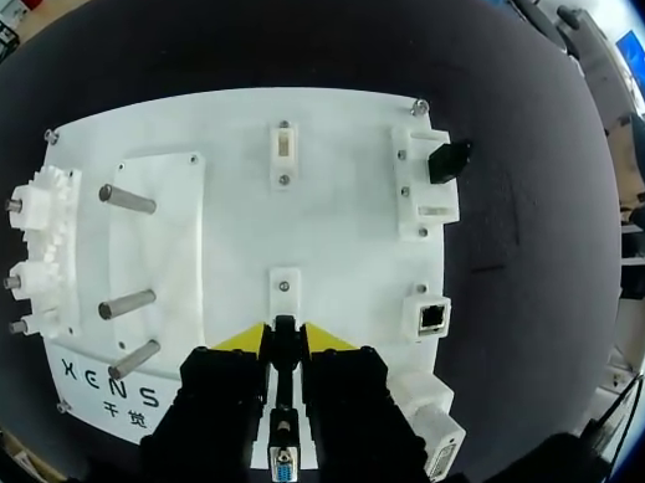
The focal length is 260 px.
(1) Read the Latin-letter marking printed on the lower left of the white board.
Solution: The marking reads "XENS" in dark letters.
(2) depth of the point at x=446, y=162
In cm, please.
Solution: 11 cm.
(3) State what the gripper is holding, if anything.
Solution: A connector with a blue face
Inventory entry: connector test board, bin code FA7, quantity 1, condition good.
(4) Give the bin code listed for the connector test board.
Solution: FA7
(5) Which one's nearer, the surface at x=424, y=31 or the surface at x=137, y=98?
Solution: The surface at x=137, y=98.
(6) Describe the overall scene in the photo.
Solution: A white board with pegs, gears and connector sockets mounted on it sits on a dark surface. A black gripper reaches in from the bottom of the view, holding a connector with a blue face. Some equipment and cables are visible around the edges.
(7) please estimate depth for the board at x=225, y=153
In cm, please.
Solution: 13 cm.
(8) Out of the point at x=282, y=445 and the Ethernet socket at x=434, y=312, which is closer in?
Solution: The point at x=282, y=445.
